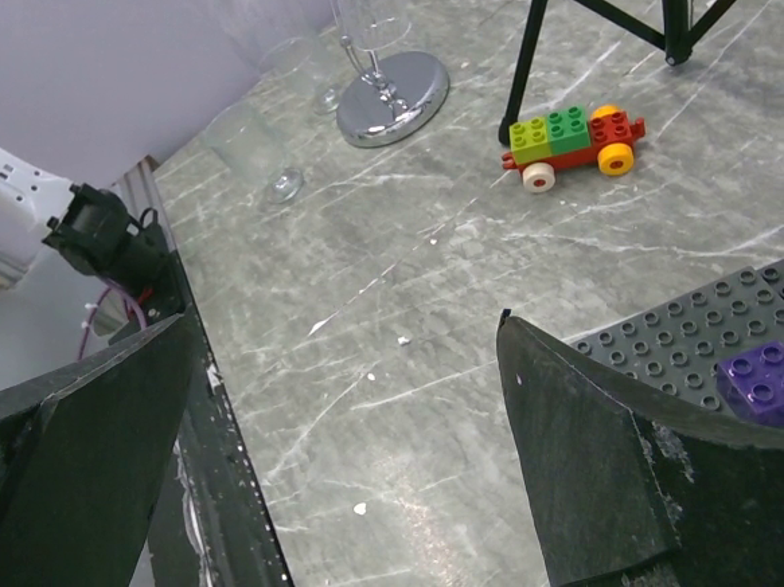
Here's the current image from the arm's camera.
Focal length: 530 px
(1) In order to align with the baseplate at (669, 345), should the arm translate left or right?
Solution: Hmm, right.
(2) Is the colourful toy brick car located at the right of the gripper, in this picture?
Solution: yes
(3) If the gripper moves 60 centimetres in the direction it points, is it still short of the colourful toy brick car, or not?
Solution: no
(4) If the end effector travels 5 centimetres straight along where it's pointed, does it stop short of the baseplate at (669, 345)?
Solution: yes
